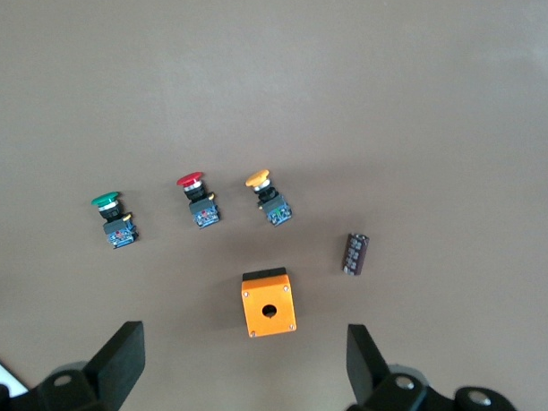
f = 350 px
Could you estimate how far the surface at column 525, row 217 is from the camera? -> About 57.1 cm.
How far is the surface at column 69, row 99 from where the picture was taken? -> About 48.4 cm.
Tell me the distance from the viewpoint to the surface at column 468, row 345. -> About 62.0 cm.
If you stretched a string from the surface at column 175, row 255 straight to the surface at column 69, row 99, how long would it be? -> About 27.2 cm.
I want to know how far the surface at column 490, row 261 is from the camera. -> About 58.5 cm.
Quick one: depth of the surface at column 212, row 146? -> About 51.2 cm.
